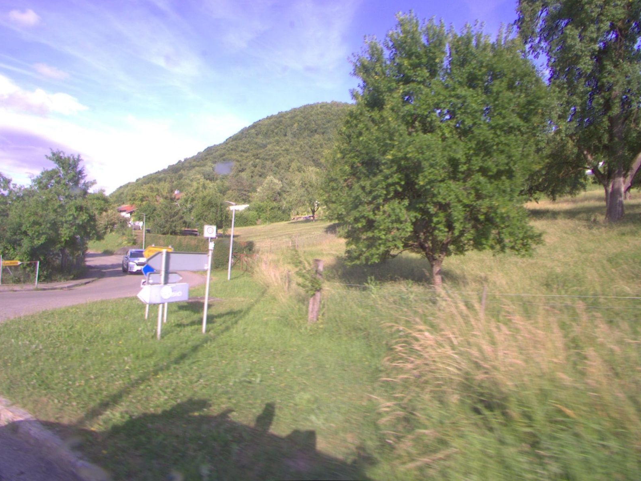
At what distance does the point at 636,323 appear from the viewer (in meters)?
6.76

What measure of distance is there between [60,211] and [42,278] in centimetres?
401

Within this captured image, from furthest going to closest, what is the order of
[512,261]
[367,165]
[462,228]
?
[512,261], [367,165], [462,228]

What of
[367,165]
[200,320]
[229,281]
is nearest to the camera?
[200,320]

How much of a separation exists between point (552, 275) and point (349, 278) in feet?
22.5

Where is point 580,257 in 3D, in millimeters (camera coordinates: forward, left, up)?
(15559, -10289, -667)

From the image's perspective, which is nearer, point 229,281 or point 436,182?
point 436,182

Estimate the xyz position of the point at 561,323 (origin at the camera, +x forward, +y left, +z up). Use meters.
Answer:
(7.01, -4.31, -1.43)

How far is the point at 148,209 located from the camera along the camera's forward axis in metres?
56.8

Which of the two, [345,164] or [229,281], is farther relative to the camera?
[229,281]

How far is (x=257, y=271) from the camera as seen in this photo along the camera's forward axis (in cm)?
2166

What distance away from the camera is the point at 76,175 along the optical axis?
2068cm

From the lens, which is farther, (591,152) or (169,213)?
(169,213)

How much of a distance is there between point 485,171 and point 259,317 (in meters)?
7.42

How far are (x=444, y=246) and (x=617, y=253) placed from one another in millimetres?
8143

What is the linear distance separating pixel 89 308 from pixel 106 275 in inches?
641

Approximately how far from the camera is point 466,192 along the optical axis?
9497mm

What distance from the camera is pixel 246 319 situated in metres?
9.91

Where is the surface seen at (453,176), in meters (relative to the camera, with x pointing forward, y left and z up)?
(10.05, -3.38, 1.57)

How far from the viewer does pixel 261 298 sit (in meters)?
13.6

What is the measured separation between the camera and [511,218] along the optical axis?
33.6 ft

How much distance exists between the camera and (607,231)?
19129mm

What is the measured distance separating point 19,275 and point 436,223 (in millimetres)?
18678
